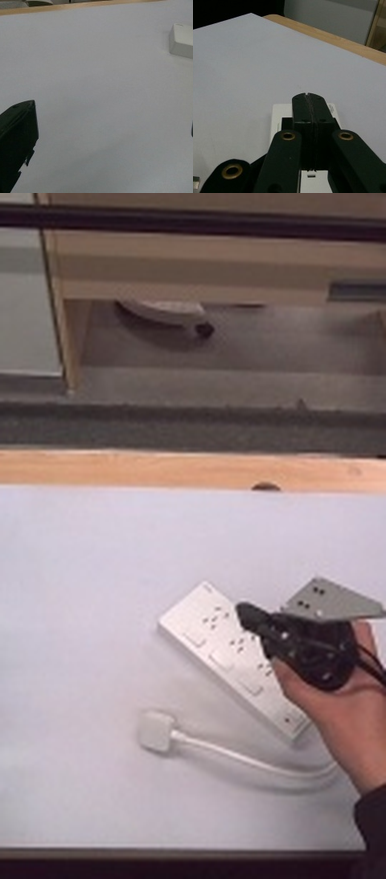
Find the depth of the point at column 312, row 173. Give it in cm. 16.7 cm
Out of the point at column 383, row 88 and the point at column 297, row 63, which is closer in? The point at column 383, row 88
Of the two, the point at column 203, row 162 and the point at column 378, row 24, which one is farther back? The point at column 378, row 24
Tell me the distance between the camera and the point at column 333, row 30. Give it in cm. 145.4 cm
